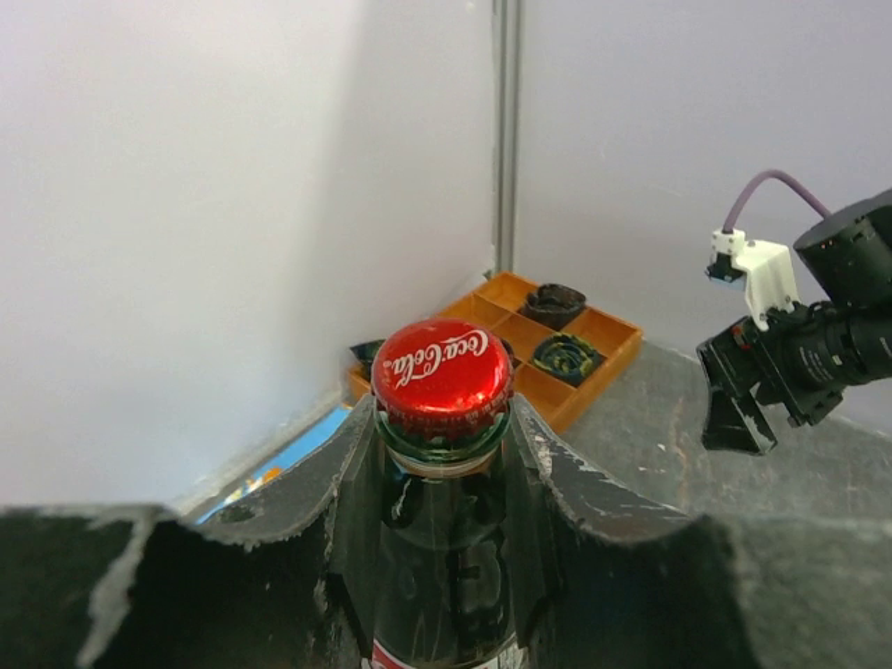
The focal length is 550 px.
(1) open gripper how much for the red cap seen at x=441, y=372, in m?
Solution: 0.027 m
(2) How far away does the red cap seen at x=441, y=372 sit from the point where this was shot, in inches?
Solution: 4.0 in
